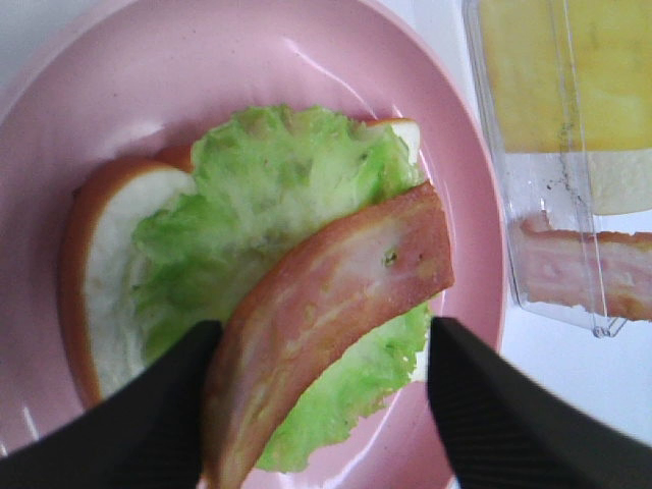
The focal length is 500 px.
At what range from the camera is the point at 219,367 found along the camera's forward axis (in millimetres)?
114

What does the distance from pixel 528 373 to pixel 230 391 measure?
0.26 meters

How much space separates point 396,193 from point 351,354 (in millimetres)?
59

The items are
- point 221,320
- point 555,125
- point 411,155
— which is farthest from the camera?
point 555,125

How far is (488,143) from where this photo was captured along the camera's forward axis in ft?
0.89

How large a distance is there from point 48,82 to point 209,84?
0.167ft

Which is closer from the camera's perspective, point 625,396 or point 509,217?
point 509,217

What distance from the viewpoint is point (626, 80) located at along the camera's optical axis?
0.21 m

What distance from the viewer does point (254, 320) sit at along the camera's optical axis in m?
0.12

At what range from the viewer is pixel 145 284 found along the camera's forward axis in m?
0.13

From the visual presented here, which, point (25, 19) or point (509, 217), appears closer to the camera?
point (25, 19)

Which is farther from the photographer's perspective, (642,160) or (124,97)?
(642,160)

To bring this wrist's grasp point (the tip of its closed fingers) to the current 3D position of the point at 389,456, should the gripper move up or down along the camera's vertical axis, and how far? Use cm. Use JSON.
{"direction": "down", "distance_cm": 6.7}

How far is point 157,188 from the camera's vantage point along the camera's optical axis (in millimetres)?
134

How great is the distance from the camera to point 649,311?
23.3 centimetres

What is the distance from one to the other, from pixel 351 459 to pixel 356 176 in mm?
119

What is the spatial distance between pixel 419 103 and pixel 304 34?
0.06 m

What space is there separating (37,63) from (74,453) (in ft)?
0.27

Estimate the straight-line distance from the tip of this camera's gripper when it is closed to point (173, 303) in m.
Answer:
0.04

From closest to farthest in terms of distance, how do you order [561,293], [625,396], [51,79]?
1. [51,79]
2. [561,293]
3. [625,396]

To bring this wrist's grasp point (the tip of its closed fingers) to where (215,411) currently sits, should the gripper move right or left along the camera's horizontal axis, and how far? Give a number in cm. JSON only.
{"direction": "left", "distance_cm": 2.3}

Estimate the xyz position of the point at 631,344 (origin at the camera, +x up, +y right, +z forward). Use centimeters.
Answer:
(-10.1, 25.4, 42.0)

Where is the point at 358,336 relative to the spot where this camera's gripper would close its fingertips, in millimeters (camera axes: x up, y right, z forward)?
(-5, 11, 42)

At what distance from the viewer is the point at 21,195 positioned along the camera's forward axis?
0.413 ft

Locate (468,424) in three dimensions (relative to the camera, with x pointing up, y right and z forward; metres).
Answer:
(-0.038, 0.027, 0.095)

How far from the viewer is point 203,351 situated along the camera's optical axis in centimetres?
10.1

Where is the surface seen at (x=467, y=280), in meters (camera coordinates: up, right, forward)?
(-0.027, 0.065, 0.229)
